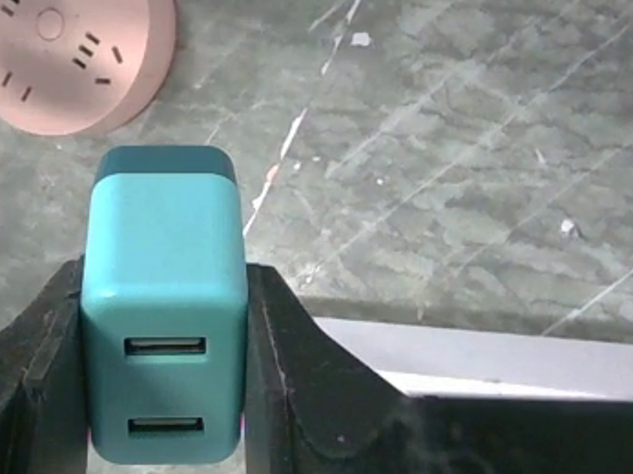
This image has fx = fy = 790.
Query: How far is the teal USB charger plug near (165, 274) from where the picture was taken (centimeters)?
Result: Estimated at 12.0 centimetres.
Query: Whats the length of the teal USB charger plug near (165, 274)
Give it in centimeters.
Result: Looks like 5.5 centimetres.
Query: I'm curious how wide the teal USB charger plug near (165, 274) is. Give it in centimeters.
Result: It measures about 2.5 centimetres.
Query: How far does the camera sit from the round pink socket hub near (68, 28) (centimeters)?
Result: Roughly 35.4 centimetres.
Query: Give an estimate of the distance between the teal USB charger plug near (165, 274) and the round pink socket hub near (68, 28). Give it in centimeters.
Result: Straight line: 25.3 centimetres.
